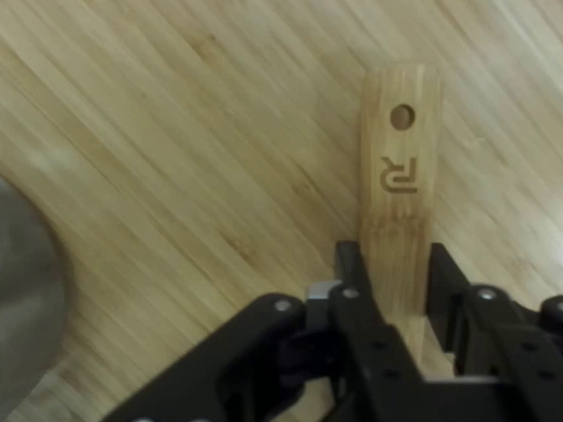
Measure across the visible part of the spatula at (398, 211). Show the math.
Actual span ≈ 2.3 cm
Endpoints: (360, 210), (432, 212)
Span in pixels = √((432 - 360)² + (212 - 210)²) = 72 px
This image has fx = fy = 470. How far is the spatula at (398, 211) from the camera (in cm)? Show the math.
Distance = focal length × actual span / span in pixels = 470 × 2.3 / 72 = 15.0 cm
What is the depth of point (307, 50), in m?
0.16
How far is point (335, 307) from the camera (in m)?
0.12
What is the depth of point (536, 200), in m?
0.17
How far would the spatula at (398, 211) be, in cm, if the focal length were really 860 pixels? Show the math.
Distance = focal length × actual span / span in pixels = 860 × 2.3 / 72 = 27.5 cm
